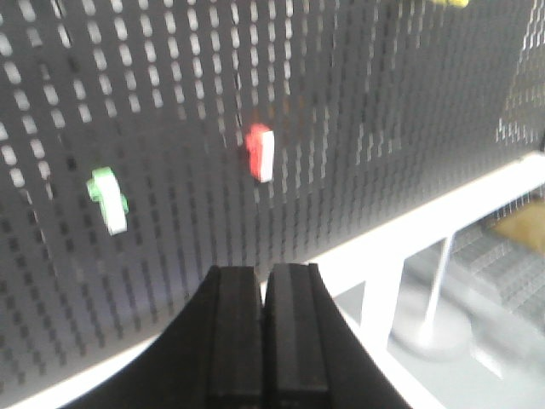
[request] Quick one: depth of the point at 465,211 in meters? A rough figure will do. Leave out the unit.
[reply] 0.58
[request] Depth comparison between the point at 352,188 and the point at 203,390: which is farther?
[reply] point at 352,188
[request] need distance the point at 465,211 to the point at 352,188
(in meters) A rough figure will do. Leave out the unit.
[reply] 0.22
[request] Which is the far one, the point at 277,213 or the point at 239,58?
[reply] point at 277,213
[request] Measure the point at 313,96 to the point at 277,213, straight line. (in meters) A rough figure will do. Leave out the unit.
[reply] 0.12
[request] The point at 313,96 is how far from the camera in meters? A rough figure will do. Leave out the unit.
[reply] 0.37
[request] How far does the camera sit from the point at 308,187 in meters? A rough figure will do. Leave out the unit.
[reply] 0.42
